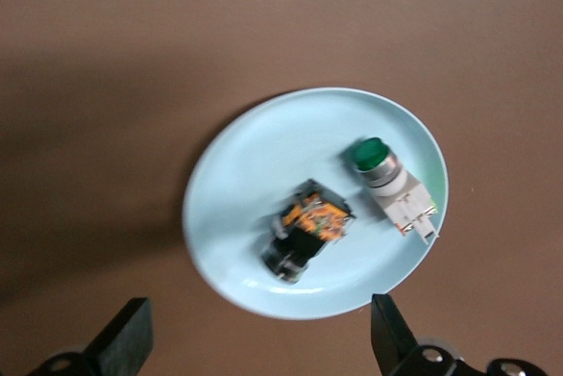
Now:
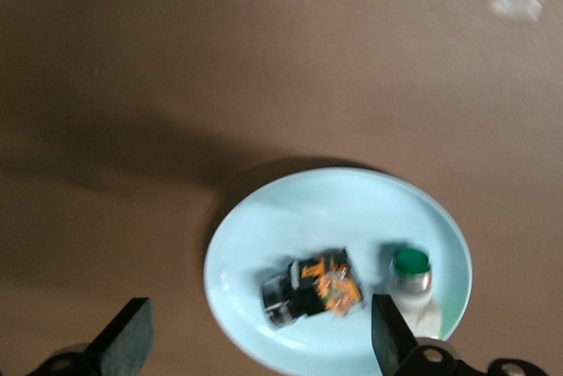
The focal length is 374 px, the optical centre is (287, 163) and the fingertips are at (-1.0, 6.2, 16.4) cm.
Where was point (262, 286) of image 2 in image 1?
[261, 255]
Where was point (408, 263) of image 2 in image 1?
[368, 157]
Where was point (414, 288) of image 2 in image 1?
[386, 175]
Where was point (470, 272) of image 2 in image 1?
[429, 133]
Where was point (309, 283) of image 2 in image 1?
[292, 226]
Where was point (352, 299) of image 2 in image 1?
[341, 217]
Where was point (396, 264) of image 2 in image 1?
[358, 164]
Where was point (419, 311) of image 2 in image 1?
[402, 192]
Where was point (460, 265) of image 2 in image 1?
[419, 132]
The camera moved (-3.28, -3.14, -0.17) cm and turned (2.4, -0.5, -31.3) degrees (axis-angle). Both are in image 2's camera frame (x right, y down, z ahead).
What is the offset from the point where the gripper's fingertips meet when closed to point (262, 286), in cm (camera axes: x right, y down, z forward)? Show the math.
Same point in image 1: (261, 255)
Lens distortion: small
With the camera's turn undone = (261, 255) rotated by (-2.4, 0.5, 31.3) degrees = (215, 245)
Disparity in x = 215 − 262 = -47 px
Pixels from centre = 215 − 287 = -72 px
Depth = (focal length × move right − pixels from centre × move ahead) ÷ disparity = (374 × (-3.28) − (-72) × (-0.17)) ÷ (-47) = (-1226.72 − 12.24) ÷ (-47) = -1238.96 ÷ (-47) = 26.4 cm
Right of the camera = (x − centre x) × depth ÷ focal length = (262 − 287) × 26.4 ÷ 374 = -1.8 cm
Down from the camera = (y − centre y) × depth ÷ focal length = (286 − 163) × 26.4 ÷ 374 = 8.7 cm
Offset = (right, down, depth) − fingertips = (-1.8, 8.7, 26.4) − (-1.0, 6.2, 16.4) = (-0.8, 2.5, 10.0) cm
Between the fingers? no
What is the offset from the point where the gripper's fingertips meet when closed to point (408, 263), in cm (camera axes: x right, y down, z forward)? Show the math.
Same point in image 1: (368, 157)
Lens distortion: small
With the camera's turn undone = (368, 157) rotated by (-2.4, 0.5, 31.3) degrees = (359, 216)
Disparity in x = 359 − 408 = -49 px
Pixels from centre = 359 − 287 = 72 px
Depth = (focal length × move right − pixels from centre × move ahead) ÷ disparity = (374 × (-3.28) − 72 × (-0.17)) ÷ (-49) = (-1226.72 − (-12.24)) ÷ (-49) = -1214.48 ÷ (-49) = 24.8 cm
Right of the camera = (x − centre x) × depth ÷ focal length = (408 − 287) × 24.8 ÷ 374 = 8.0 cm
Down from the camera = (y − centre y) × depth ÷ focal length = (263 − 163) × 24.8 ÷ 374 = 6.6 cm
Offset = (right, down, depth) − fingertips = (8.0, 6.6, 24.8) − (-1.0, 6.2, 16.4) = (9.0, 0.4, 8.4) cm
Between the fingers? no
